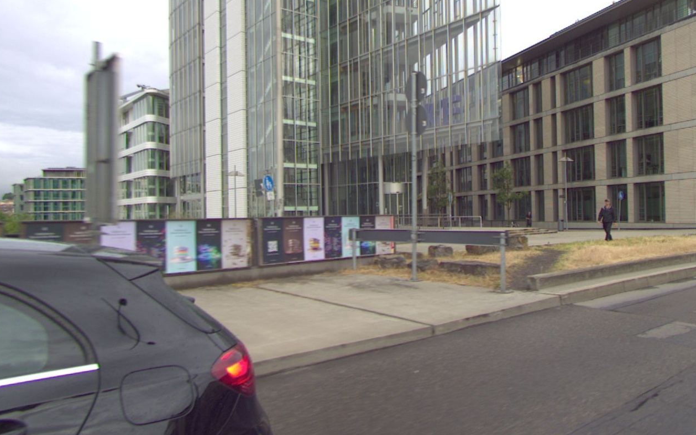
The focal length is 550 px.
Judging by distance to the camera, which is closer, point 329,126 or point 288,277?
point 288,277

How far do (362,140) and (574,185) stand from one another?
2120cm

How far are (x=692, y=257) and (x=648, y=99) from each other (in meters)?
36.1

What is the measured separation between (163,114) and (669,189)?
64456 millimetres

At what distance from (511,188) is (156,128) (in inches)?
1977

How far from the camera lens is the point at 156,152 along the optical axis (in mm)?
77462

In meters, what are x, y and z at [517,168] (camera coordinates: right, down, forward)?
(19.09, -5.25, 61.28)

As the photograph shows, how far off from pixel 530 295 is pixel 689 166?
38820 millimetres

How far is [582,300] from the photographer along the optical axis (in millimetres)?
8598

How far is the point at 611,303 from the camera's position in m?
8.48

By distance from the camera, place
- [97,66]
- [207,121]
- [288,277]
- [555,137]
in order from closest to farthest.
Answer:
[97,66]
[288,277]
[555,137]
[207,121]

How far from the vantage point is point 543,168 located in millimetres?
56754

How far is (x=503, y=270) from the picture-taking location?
10332mm

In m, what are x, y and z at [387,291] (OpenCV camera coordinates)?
(0.64, 1.14, 8.82)

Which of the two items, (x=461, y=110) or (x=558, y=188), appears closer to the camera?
(x=461, y=110)

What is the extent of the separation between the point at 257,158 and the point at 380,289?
151ft

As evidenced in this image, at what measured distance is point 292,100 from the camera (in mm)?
52897

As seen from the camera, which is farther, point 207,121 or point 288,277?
point 207,121

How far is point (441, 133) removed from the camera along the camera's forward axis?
41.9 metres

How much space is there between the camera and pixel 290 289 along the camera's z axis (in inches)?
356

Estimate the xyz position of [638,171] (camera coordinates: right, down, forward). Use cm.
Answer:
(2385, -368, 4451)

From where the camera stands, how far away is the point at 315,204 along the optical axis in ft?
161

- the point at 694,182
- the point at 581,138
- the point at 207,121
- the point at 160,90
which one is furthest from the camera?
the point at 160,90
